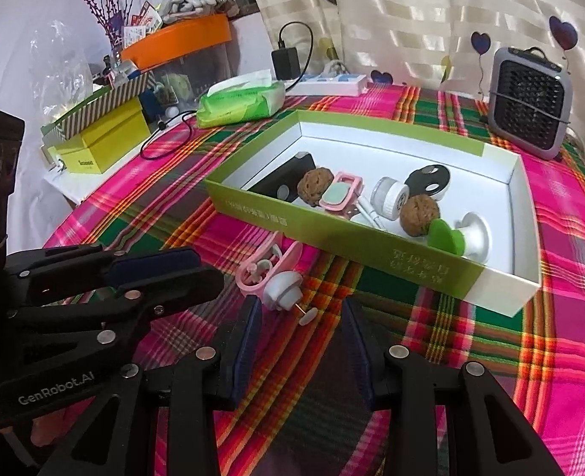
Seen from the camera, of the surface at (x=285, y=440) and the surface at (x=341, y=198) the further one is the surface at (x=341, y=198).
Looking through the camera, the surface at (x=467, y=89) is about 35.6cm away.
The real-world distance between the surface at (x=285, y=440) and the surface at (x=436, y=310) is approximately 10.7cm.
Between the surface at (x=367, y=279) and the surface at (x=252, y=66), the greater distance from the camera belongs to the surface at (x=252, y=66).
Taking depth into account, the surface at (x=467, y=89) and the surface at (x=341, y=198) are 43.7cm apart.
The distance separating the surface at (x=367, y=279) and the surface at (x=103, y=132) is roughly 50.0cm.
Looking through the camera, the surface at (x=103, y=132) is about 36.3cm away.
